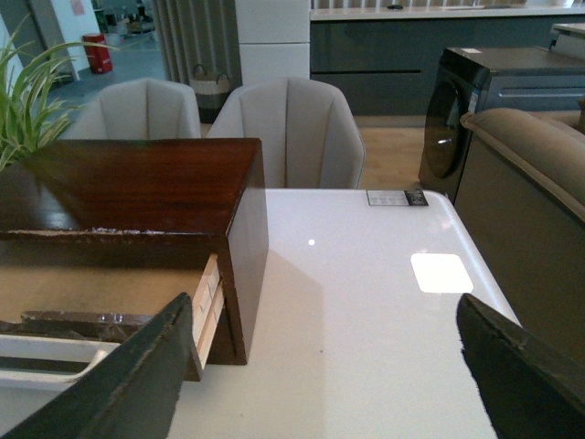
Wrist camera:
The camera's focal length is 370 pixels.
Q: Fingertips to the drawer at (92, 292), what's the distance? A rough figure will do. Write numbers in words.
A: thirty-nine centimetres
